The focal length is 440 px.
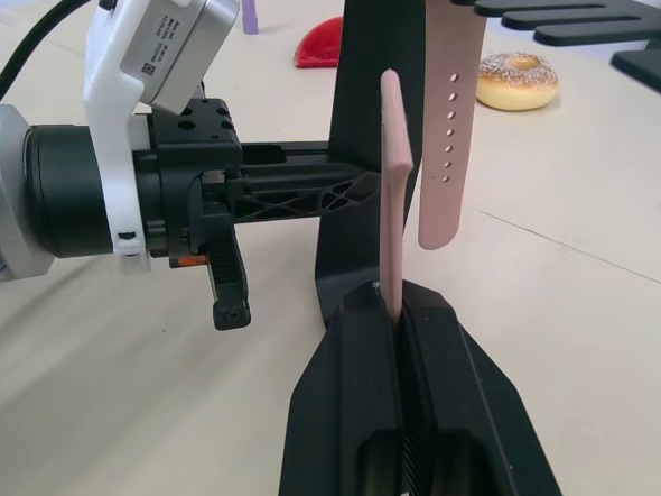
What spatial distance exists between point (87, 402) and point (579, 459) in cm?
23.0

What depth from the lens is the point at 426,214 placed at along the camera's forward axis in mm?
174

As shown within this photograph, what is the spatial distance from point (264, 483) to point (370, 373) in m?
0.15

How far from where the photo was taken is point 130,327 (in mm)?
242

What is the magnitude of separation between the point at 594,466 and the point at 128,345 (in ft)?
0.77

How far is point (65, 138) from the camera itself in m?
0.15

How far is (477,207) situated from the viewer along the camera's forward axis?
33.1 cm

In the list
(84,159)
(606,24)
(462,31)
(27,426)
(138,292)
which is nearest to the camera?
(606,24)

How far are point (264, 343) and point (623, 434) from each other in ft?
0.60

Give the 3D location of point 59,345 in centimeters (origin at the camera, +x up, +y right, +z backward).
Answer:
(-5.1, -14.2, -23.2)

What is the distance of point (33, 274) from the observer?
0.507ft

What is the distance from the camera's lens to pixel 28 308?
9.78 inches

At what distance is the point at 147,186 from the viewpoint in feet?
0.48

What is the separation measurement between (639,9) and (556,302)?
0.21 metres

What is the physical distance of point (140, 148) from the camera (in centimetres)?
14.9

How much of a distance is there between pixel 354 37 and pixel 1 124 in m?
0.12

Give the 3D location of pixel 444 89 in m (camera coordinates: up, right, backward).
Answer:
(0.048, 0.035, -0.134)

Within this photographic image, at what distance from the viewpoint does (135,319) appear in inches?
9.67

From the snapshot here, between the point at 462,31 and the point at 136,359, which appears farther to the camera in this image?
the point at 136,359

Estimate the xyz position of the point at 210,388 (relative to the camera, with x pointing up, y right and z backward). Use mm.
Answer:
(-69, -59, -217)

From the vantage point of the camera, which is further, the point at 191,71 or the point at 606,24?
the point at 191,71

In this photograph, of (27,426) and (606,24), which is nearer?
(606,24)

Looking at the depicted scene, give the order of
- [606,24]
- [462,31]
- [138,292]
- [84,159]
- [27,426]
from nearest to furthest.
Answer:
[606,24]
[462,31]
[84,159]
[27,426]
[138,292]
